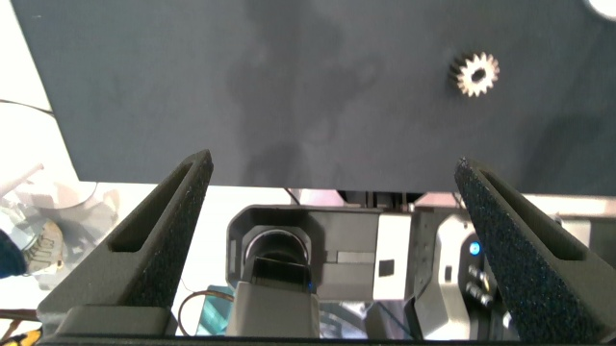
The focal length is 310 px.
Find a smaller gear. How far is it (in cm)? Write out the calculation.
Location: (475, 70)
Edges: (461, 58), (490, 88)
Size in the image = √((490 − 461)² + (88 − 58)²) = 42 px
Physical size ≈ 4.4 cm
Depth = focal length × physical size / size in the image = 310 × 4.4 / 42 = 32.5 cm
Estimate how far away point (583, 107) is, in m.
0.367
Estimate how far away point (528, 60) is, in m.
0.335
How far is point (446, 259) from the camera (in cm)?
51.3
